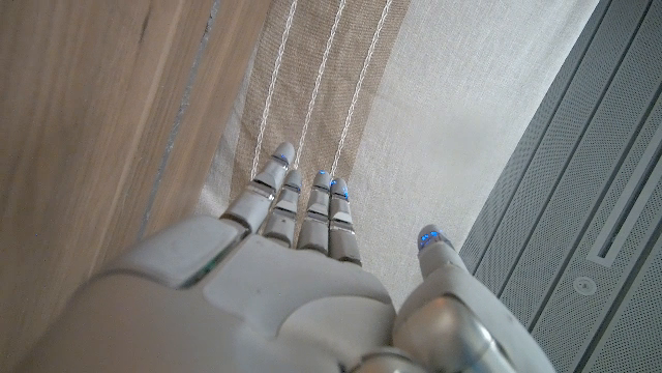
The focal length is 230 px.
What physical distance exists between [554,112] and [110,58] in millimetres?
1637

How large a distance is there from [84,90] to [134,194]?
15.5cm

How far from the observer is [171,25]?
0.798 ft

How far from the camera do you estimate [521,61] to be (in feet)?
2.143

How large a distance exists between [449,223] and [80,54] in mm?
822

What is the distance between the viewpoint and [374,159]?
66.1cm

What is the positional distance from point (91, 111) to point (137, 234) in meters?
0.212

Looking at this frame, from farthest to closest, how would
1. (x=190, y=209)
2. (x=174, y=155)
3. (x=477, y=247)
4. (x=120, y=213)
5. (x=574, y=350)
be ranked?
1. (x=477, y=247)
2. (x=574, y=350)
3. (x=190, y=209)
4. (x=174, y=155)
5. (x=120, y=213)

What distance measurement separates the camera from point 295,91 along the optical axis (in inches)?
23.16

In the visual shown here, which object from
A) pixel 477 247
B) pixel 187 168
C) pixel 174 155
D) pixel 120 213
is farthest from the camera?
pixel 477 247

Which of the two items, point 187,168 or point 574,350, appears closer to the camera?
point 187,168

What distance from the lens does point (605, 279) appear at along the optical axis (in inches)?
34.54

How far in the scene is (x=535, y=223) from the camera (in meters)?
1.122

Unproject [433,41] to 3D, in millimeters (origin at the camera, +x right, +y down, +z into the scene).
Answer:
(261, -372, 610)

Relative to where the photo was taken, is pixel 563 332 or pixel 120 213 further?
pixel 563 332

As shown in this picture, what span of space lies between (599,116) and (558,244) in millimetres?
535

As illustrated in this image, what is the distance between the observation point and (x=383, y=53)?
0.598 m

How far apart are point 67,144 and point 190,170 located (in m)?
0.279

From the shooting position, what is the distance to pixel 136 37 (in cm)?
20.6

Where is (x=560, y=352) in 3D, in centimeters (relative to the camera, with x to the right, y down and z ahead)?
(91.1, 59.0, 93.7)

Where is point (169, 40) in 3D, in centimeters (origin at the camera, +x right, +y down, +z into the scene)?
(-17.8, -15.3, 24.9)

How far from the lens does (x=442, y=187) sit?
2.346 ft
